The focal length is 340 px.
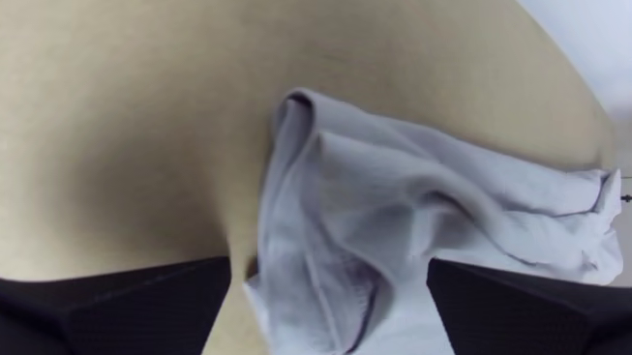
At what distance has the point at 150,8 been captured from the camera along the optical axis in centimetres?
9.9

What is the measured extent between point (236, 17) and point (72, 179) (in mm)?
84

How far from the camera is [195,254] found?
0.111m

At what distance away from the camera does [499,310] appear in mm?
64

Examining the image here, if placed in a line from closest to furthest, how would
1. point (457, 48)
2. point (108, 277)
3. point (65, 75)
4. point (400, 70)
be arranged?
point (108, 277) < point (65, 75) < point (400, 70) < point (457, 48)

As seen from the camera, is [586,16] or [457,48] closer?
[457,48]

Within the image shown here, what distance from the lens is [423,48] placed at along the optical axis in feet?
0.565

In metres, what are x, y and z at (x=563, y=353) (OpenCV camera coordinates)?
(0.044, 0.032, 0.042)

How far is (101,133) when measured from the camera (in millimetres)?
93

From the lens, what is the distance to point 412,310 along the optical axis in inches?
5.60

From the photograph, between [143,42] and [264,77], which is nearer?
[143,42]

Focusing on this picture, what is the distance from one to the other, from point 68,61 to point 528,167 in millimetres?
256

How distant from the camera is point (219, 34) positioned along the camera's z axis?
11.4 cm

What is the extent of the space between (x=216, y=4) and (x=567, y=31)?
46.5 centimetres

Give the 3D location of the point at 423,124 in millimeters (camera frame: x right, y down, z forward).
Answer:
(56, -28, 169)

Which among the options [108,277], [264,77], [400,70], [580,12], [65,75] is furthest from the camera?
[580,12]

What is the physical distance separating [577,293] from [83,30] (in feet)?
0.514

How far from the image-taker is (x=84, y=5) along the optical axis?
0.281 ft

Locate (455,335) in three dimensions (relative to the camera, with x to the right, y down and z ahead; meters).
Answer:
(0.040, 0.046, 0.084)

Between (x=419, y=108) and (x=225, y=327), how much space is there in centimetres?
14.0

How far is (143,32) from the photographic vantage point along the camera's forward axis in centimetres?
9.9

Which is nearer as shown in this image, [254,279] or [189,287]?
[189,287]

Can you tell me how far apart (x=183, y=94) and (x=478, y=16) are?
0.711 ft
